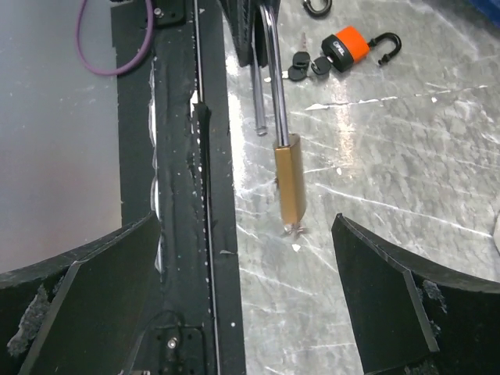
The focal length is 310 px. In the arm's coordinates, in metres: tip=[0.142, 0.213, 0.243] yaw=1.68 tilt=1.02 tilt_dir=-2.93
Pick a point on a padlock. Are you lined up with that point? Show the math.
Padlock: at (346, 47)
Spot straight below the gripper: (285, 227)
Offset right in the image ≈ 0.079 m
Offset up in the image ≈ 0.215 m
Image right, in the arm's axes = (cos(yaw), sin(yaw)) = (cos(1.68), sin(1.68)) = (-0.109, 0.994)
Image up, in the arm's axes = (-sin(yaw), cos(yaw)) = (-0.994, -0.109)
Move = offset right × image right + offset up × image up = 0.079 × (-0.109, 0.994) + 0.215 × (-0.994, -0.109) = (-0.222, 0.055) m
Target = tip + move = (0.142, 0.213) + (-0.222, 0.055) = (-0.080, 0.268) m
Length of the move = √((-0.222)² + 0.055²) = 0.229 m
Lined up (within 0.02 m)? 0.229 ≥ 0.02, so no
